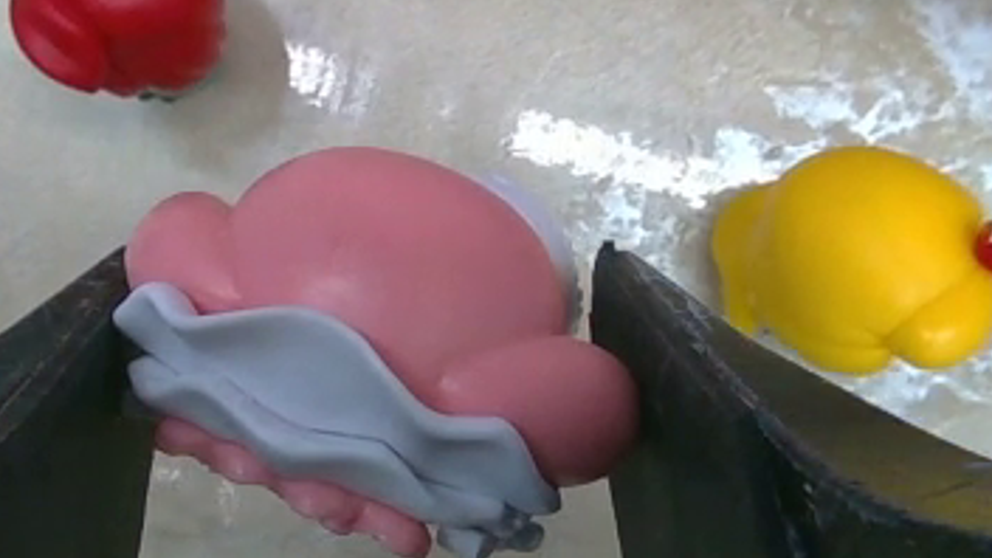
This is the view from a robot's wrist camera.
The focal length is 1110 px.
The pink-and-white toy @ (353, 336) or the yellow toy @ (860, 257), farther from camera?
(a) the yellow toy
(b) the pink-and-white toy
(a) the yellow toy
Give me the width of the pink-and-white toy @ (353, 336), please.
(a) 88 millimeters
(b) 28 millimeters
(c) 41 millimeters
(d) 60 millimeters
(c) 41 millimeters
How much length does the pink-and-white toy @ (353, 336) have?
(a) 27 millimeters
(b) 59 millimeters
(b) 59 millimeters
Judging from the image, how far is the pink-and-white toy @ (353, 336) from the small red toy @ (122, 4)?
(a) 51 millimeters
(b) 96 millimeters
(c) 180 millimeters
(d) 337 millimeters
(b) 96 millimeters
